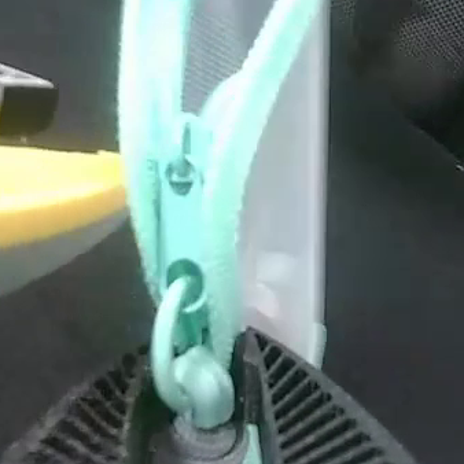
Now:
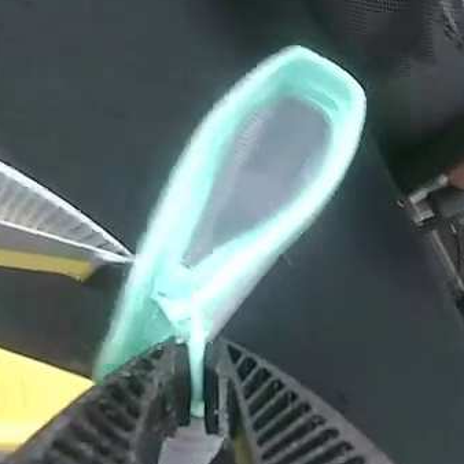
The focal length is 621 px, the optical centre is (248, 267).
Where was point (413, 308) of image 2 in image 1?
out of view
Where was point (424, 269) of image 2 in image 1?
out of view
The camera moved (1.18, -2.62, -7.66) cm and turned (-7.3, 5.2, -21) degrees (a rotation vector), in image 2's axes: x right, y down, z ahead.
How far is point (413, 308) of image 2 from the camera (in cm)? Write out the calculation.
Same point in image 1: out of view, so can't triangulate
Estimated depth ≈ 49.3 cm
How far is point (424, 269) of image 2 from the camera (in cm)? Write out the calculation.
Same point in image 1: out of view, so can't triangulate
Estimated depth ≈ 51.7 cm
